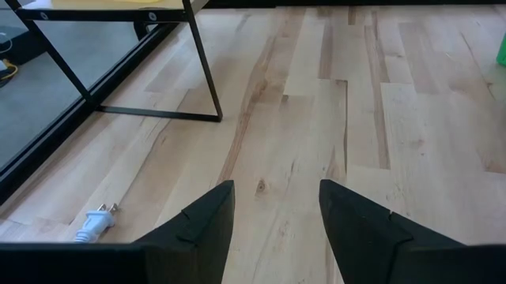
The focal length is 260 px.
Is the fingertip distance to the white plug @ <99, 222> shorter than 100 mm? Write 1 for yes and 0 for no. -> 0
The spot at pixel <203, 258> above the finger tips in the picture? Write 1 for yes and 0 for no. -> 0
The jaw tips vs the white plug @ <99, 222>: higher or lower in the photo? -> higher
